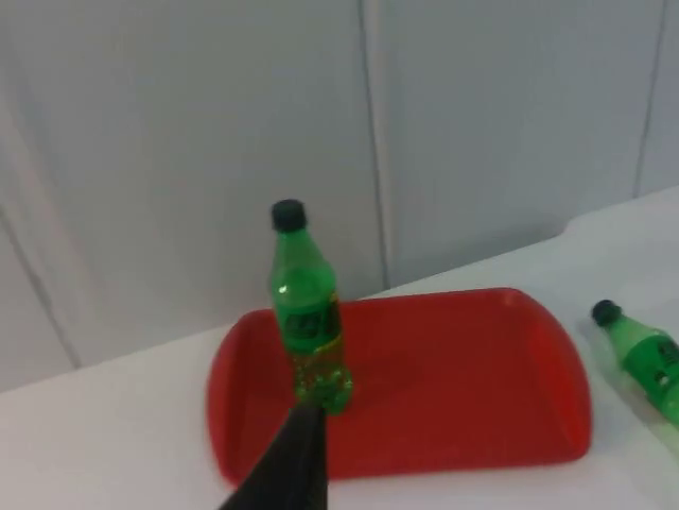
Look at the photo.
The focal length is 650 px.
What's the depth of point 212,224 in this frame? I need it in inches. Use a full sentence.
Relative to the camera, point 212,224 sits at a depth of 28.4 inches.

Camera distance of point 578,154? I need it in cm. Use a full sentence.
In camera coordinates, point 578,154 has a depth of 87.4 centimetres.

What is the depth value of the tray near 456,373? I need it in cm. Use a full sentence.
The z-distance from the camera to the tray near 456,373 is 69.8 centimetres.

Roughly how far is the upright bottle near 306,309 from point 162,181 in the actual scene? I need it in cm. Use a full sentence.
Measured in 3D, the distance from the upright bottle near 306,309 to point 162,181 is 21.9 centimetres.

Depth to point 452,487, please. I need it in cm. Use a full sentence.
The depth of point 452,487 is 58.9 centimetres.

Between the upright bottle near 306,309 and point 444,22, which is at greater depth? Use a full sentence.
Of the upright bottle near 306,309 and point 444,22, the more distant from the viewpoint is point 444,22.

